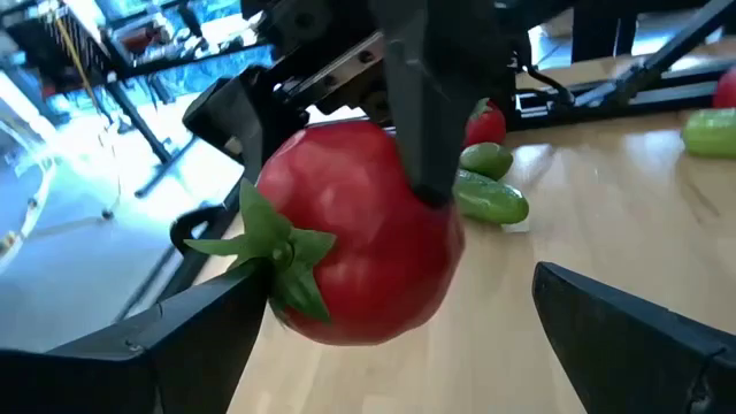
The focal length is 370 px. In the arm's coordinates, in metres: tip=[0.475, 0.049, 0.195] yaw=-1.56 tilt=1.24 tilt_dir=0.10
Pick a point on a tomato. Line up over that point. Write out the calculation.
Tomato: pixel (357, 230)
Spot straight below the gripper: (405, 275)
Gap right in the image ~ -0.008 m
Gap up in the image ~ -0.002 m
Image right, in the arm's axes = (cos(yaw), sin(yaw)) = (cos(-1.56), sin(-1.56)) = (0.011, -1.000)
Image up, in the arm's axes = (-sin(yaw), cos(yaw)) = (1.000, 0.011)
Move = gap right * image right + gap up * image up = -0.008 * (0.011, -1.000) + (-0.002) * (1.000, 0.011) = (-0.002, 0.008) m
New position = tip + move = (0.475, 0.049) + (-0.002, 0.008) = (0.473, 0.057) m
Length of the move = sqrt((-0.002)**2 + 0.008**2) = 0.008 m
Lined up before the move (within 0.02 m)? 0.008 < 0.02, so yes
